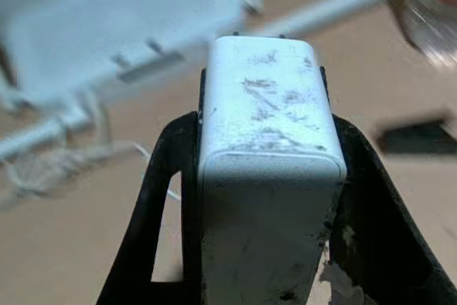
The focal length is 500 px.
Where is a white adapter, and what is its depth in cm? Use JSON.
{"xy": [271, 164], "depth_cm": 9.4}
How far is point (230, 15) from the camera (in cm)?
43.4
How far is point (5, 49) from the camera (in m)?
0.50
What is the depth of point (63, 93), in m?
0.43
